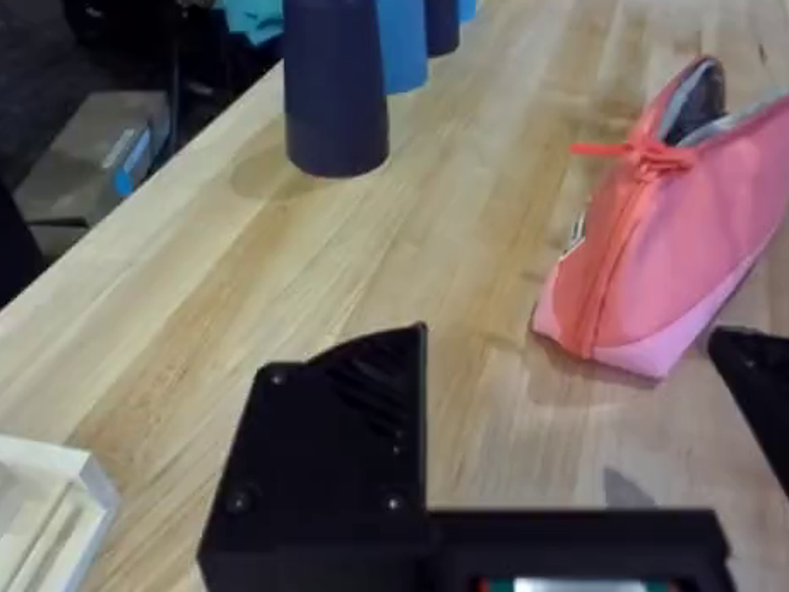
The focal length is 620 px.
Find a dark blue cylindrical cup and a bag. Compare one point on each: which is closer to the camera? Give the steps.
Dark blue cylindrical cup: pixel (334, 98), depth ≈ 40.4 cm
Bag: pixel (683, 214), depth ≈ 29.6 cm
Depths: 29.6 < 40.4
Closer: bag
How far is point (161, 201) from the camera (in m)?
0.41
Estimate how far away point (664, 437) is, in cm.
30.5
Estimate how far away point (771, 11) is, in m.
0.69
